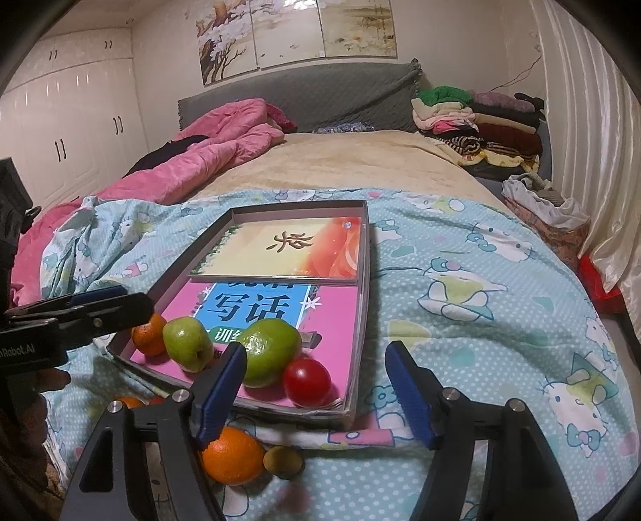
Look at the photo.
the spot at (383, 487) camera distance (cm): 10
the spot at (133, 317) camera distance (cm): 11
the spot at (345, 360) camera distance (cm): 17
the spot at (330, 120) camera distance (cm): 161
